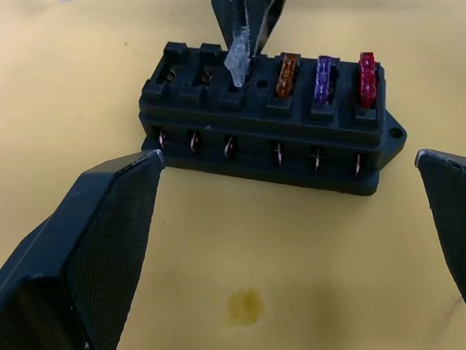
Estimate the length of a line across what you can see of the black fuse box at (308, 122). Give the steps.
Actual span: about 10.4 cm
Edge pixels: (139, 103), (405, 133)
Span in pixels = sqrt((405 - 139)^2 + (133 - 103)^2) = 268 px
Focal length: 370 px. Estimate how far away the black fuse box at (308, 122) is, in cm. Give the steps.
Distance from the camera = focal length * actual span / span in pixels = 370 * 10.4 / 268 = 14.4 cm
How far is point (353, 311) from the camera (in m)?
0.114
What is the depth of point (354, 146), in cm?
12.8
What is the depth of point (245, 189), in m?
0.147
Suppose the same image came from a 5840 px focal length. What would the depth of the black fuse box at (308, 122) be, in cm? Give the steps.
Distance from the camera = focal length * actual span / span in pixels = 5840 * 10.4 / 268 = 226.6 cm
